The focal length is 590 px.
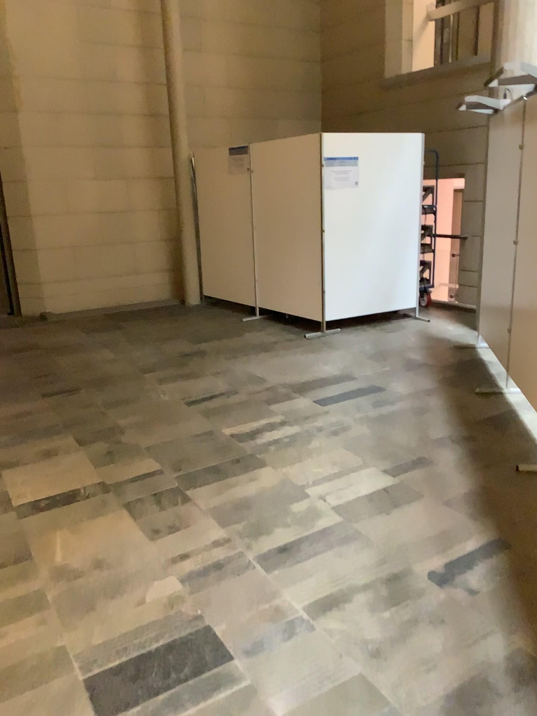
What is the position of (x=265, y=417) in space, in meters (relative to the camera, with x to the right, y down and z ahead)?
(-0.03, 0.41, 3.99)

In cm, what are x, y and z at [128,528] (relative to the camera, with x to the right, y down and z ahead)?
(-64, 79, 270)

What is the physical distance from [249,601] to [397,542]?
70 cm

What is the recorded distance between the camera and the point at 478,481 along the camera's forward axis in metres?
3.01

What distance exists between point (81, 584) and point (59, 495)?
0.79 metres

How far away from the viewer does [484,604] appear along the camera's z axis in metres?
2.15

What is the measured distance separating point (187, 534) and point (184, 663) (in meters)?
0.75

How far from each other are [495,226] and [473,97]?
0.96 m

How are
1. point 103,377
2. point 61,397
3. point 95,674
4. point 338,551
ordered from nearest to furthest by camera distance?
point 95,674 → point 338,551 → point 61,397 → point 103,377

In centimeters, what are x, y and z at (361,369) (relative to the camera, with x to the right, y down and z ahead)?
(74, 11, 485)

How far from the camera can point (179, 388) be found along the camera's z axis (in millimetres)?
4598

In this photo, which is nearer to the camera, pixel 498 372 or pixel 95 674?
pixel 95 674

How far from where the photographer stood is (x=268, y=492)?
299cm

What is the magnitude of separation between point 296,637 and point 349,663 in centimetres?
20

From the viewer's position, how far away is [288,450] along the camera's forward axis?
11.4ft

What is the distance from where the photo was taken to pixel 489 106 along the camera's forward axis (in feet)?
12.4

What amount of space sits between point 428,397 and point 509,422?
609mm

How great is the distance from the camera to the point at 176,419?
4000 mm

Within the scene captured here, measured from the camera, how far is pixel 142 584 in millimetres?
2320

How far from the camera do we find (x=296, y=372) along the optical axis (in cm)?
486

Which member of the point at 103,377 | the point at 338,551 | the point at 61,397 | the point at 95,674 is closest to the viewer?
the point at 95,674
